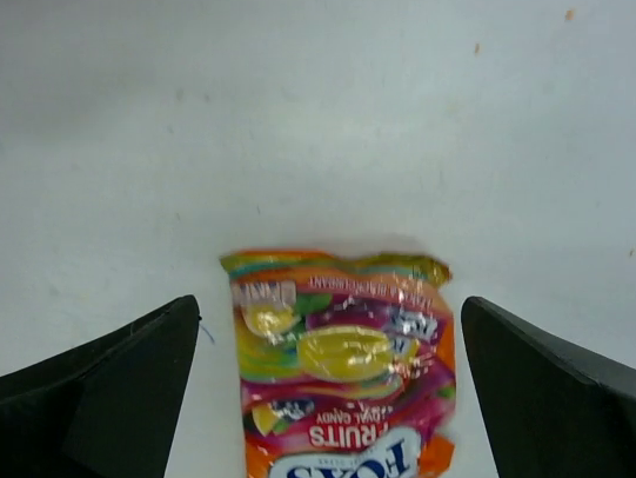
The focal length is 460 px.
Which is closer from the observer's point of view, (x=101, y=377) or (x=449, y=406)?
(x=101, y=377)

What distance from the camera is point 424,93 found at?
266 millimetres

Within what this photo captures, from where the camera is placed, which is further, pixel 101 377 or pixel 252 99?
pixel 252 99

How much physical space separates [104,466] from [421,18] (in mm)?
262

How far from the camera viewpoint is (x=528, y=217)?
0.906ft

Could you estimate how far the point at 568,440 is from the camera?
81mm

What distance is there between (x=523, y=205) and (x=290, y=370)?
6.63 inches

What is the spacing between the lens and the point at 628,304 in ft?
0.93

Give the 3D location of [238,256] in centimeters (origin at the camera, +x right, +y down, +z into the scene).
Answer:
(-4.6, 1.0, 26.9)

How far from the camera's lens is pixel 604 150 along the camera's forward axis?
0.27 m

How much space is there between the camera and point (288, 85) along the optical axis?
262 millimetres

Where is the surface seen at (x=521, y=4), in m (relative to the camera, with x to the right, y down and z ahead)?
(0.117, -0.135, 0.263)

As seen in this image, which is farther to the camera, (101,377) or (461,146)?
(461,146)

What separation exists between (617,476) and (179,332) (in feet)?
0.35

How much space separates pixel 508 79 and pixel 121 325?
26.8 cm

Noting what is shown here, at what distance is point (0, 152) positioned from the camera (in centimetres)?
25.8

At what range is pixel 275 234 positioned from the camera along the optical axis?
27.1 centimetres

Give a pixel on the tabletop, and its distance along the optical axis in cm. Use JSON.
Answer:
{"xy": [302, 106], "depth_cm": 26.4}
